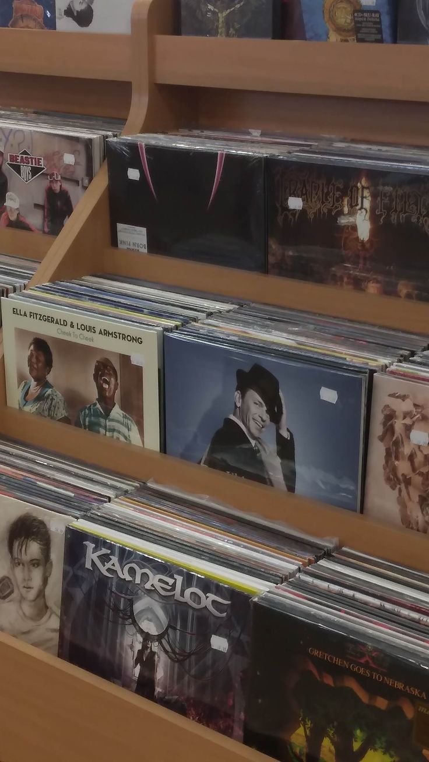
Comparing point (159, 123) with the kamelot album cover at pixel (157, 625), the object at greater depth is point (159, 123).
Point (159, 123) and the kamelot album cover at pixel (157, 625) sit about 0.95 meters from each other.
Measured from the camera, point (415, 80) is 2.21 meters away.
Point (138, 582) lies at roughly 2.08 meters from the camera.
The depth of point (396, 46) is 2.20 meters.
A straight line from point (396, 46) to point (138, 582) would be 0.89 meters long.
